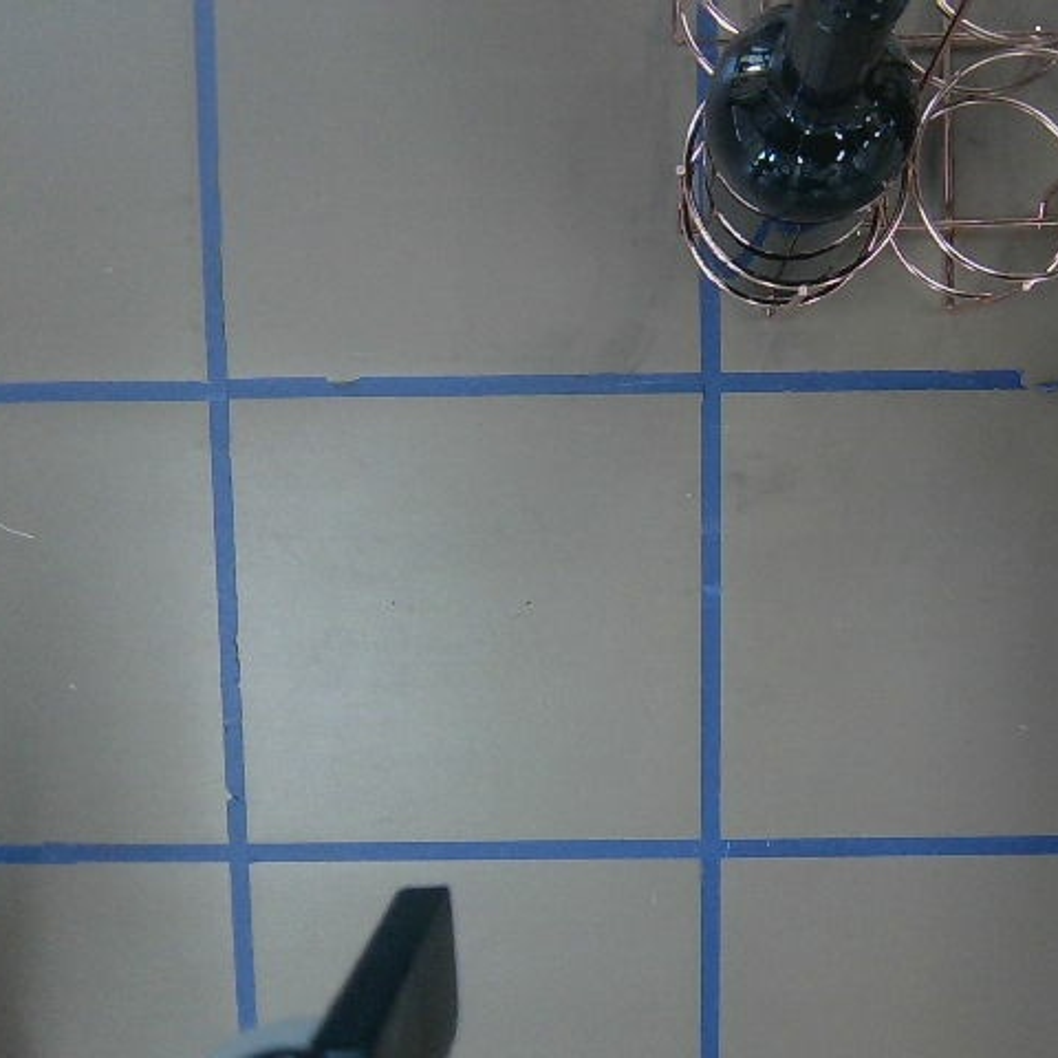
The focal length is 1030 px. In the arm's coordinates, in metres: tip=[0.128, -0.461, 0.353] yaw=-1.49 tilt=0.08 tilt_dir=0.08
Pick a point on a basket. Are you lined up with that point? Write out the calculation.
Basket: at (986, 179)
Where the gripper would land: (708, 617)
Offset right in the picture ~ 0.141 m
Offset up in the picture ~ 0.213 m
Picture right, in the arm's axes = (cos(yaw), sin(yaw)) = (cos(-1.49), sin(-1.49)) = (0.081, -0.997)
Picture up, in the arm's axes = (-sin(yaw), cos(yaw)) = (0.997, 0.081)
Move = offset right * picture right + offset up * picture up = 0.141 * (0.081, -0.997) + 0.213 * (0.997, 0.081) = (0.224, -0.123) m
New position = tip + move = (0.128, -0.461) + (0.224, -0.123) = (0.352, -0.584) m
Length of the move = sqrt(0.224**2 + (-0.123)**2) = 0.256 m
Lined up (within 0.02 m)? 0.256 >= 0.02, so no
